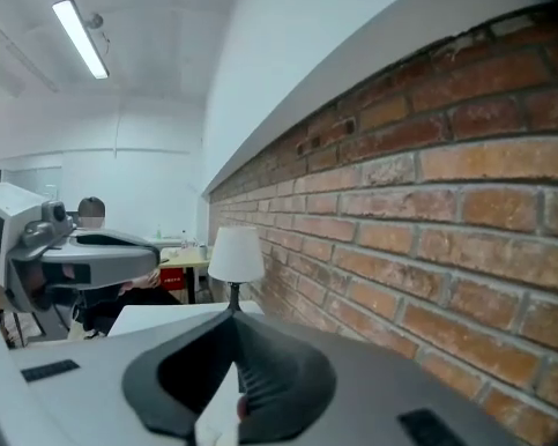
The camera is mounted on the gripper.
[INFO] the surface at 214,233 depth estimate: 71.3 in
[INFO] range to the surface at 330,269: 16.3 in
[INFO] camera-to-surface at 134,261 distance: 4.5 in
